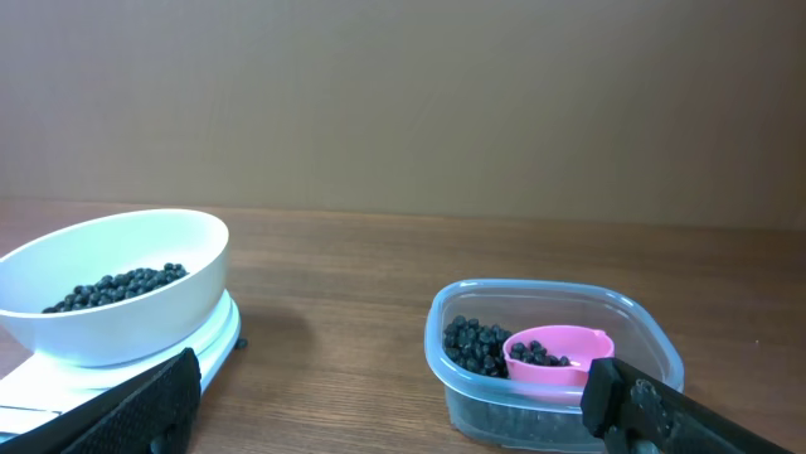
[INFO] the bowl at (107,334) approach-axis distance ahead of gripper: 0.140 metres.
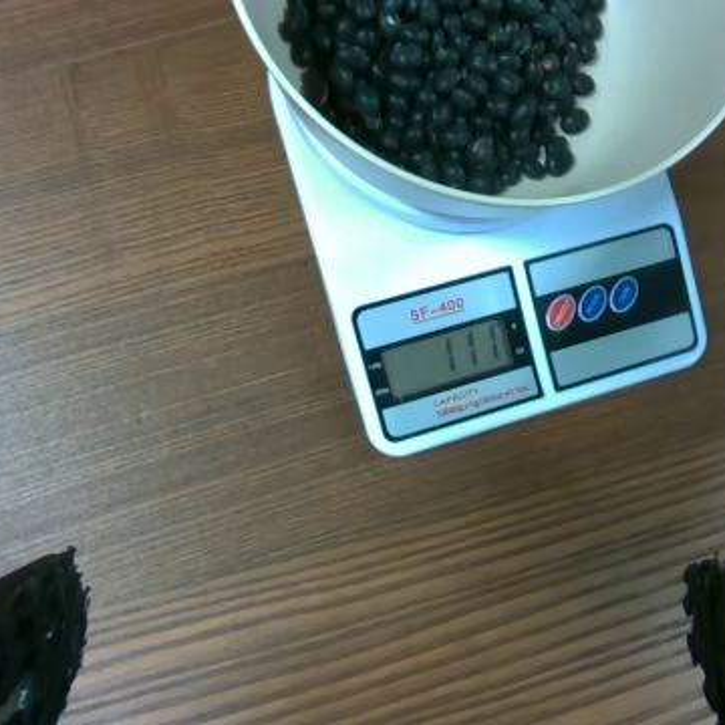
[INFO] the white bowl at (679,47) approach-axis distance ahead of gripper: 0.182 metres.
